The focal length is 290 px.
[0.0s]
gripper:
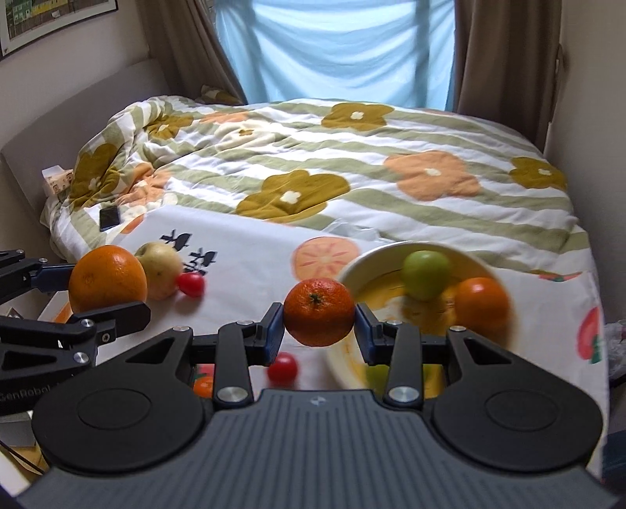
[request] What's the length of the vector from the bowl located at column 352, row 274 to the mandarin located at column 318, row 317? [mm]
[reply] 184 millimeters
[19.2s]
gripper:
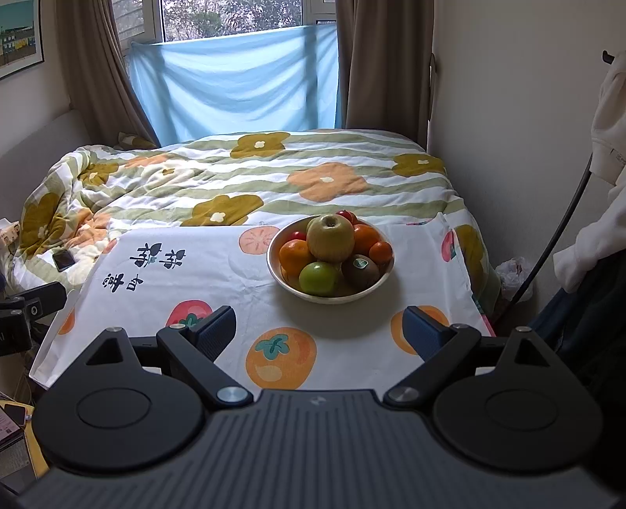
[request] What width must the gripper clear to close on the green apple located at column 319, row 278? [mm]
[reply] 56 millimeters
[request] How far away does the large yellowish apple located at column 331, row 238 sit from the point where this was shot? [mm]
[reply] 409 millimeters
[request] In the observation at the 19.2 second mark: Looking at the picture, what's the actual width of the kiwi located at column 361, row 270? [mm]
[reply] 48 millimeters
